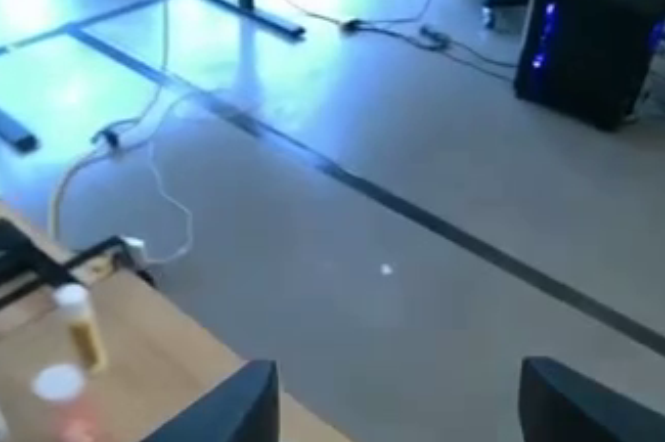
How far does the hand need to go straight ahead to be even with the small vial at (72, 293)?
29.3 cm
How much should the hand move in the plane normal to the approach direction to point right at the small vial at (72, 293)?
18.7 cm left, 10.5 cm down
